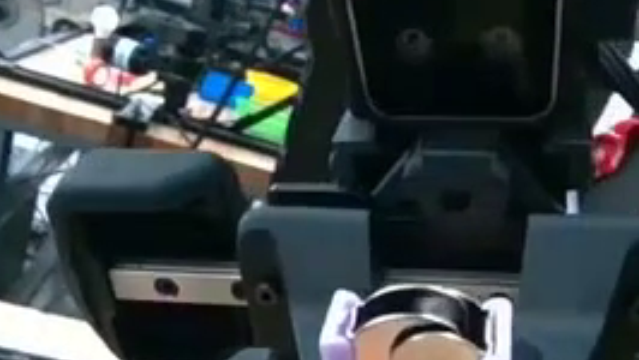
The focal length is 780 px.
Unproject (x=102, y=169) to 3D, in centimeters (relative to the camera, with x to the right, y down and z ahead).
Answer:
(-5.2, -0.2, 19.3)

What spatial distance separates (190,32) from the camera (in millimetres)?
2008

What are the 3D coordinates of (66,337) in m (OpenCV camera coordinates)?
(-0.243, 0.153, 0.761)

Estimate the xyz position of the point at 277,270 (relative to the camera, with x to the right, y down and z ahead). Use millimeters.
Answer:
(-9, 20, 171)

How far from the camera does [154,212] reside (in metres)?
0.187

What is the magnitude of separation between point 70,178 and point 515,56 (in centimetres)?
10.8

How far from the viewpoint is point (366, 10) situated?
0.588 feet

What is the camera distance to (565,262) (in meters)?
0.155

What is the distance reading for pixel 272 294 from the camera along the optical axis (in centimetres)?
17.3

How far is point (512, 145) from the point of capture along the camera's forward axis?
19.5cm

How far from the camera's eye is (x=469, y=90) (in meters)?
0.189

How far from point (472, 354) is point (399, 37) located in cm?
9.8

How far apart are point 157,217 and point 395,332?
0.104 meters

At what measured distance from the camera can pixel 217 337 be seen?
215 millimetres

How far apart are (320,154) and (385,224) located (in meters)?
0.403

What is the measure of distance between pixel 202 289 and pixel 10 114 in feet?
5.493

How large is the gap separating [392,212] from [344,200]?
1.3 centimetres

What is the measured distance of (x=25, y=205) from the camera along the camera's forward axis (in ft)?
7.064
